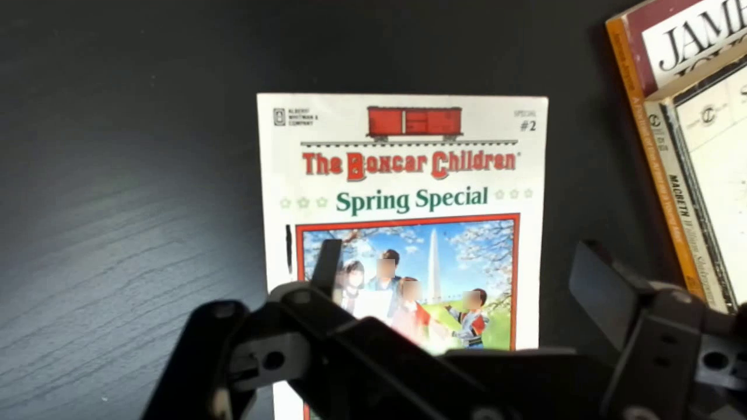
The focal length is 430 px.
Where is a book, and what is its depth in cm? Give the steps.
Position in the image: (403, 174)
Edge pixels: (264, 222), (542, 226)
Span in the image = sqrt((542 - 264)^2 + (226 - 222)^2) = 278 px
Real span: about 14.1 cm
Depth = focal length * real span / span in the image = 430 * 14.1 / 278 = 21.8 cm
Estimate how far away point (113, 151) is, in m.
0.17
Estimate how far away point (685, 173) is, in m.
0.21
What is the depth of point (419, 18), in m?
0.20
